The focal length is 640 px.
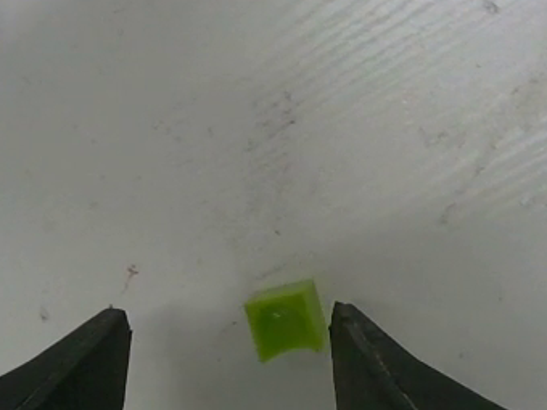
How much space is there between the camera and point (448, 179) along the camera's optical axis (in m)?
0.154

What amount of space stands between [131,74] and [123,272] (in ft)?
0.179

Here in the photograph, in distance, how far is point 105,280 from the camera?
0.589ft

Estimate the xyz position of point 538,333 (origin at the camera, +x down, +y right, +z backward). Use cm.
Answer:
(3.1, 6.4, -15.3)

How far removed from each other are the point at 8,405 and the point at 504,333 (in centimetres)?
11.6

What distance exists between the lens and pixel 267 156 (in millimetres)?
164

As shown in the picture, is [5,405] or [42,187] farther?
[42,187]

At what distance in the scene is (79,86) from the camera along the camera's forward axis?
0.174 m

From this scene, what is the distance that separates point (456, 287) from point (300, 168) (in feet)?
0.159

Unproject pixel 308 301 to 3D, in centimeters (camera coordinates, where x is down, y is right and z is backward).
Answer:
(2.5, 0.9, -16.3)

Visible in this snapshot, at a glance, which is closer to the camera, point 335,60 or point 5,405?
point 5,405

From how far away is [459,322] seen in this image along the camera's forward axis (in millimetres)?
158

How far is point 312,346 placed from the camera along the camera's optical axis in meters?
0.165

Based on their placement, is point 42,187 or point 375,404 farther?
point 42,187

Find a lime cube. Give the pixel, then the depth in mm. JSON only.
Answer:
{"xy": [287, 320], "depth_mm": 165}

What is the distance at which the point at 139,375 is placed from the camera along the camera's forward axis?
181mm

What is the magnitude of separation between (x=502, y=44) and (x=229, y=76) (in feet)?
0.215

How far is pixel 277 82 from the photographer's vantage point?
161 millimetres
